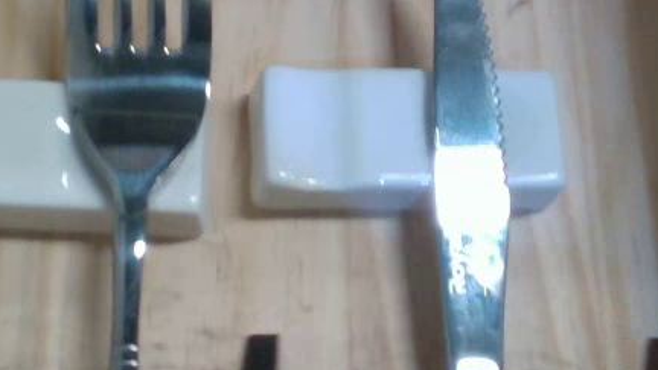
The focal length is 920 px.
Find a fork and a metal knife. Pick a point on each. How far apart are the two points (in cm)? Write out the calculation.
Fork: at (134, 99), depth ≈ 20.7 cm
Metal knife: at (469, 168), depth ≈ 22.1 cm
Difference in the image plane ≈ 7.9 cm
Depth difference = 22.1 − 20.7 = 1.4 cm
Distance = √(difference in the image plane² + depth difference²) = √(7.9² + 1.4²) = 8.0 cm
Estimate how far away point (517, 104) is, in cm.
22.8
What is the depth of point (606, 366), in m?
0.23
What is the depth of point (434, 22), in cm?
23.4
